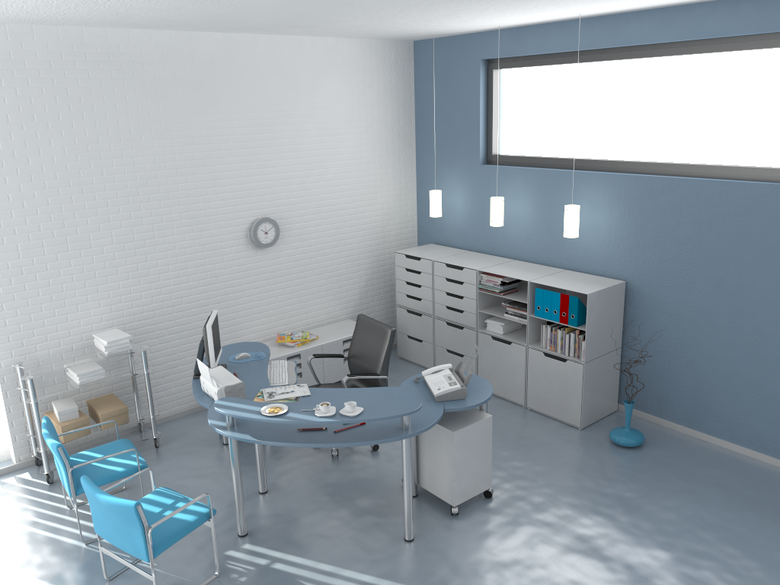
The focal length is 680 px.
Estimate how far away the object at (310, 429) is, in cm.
397.7
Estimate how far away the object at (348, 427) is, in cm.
399.0
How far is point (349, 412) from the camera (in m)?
3.862
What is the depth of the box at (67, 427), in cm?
507.7
